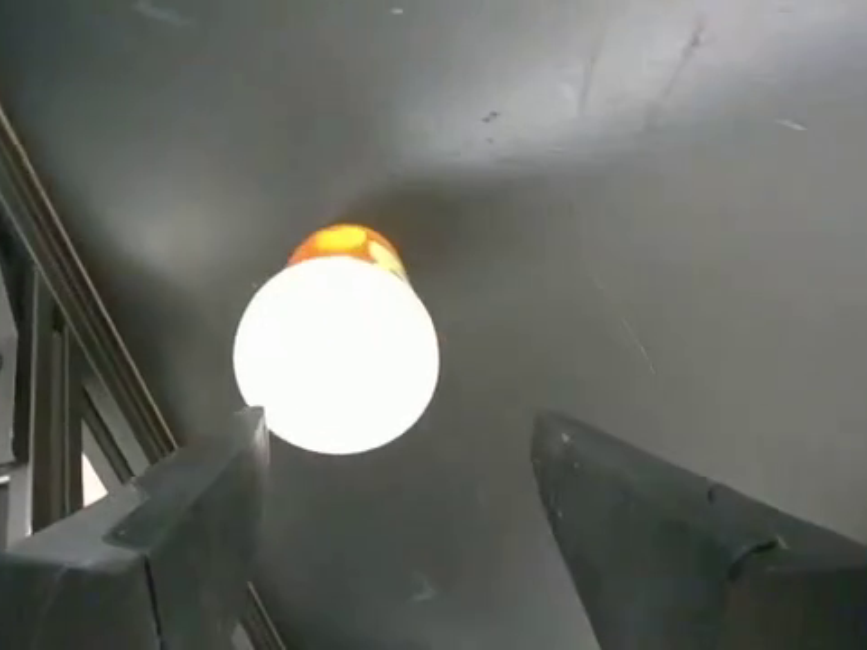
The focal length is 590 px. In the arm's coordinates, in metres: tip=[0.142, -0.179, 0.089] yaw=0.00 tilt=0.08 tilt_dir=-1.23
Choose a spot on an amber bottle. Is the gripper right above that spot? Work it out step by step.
Amber bottle: at (336, 352)
Going straight down, the gripper lands at: (392, 370)
Error right in the picture: about -0.013 m
Error up in the picture: about 0.004 m
Picture right, in the arm's axes = (cos(yaw), sin(yaw)) = (cos(0.00), sin(0.00)) = (1.000, 0.000)
Picture up, in the arm's axes = (-sin(yaw), cos(yaw)) = (0.000, 1.000)
Move = error right * picture right + error up * picture up = -0.013 * (1.000, 0.000) + 0.004 * (0.000, 1.000) = (-0.013, 0.004) m
New position = tip + move = (0.142, -0.179) + (-0.013, 0.004) = (0.129, -0.175) m
Distance to move = sqrt((-0.013)^2 + 0.004^2) = 0.014 m
Lined up (within 0.02 m)? 0.014 < 0.02, so yes
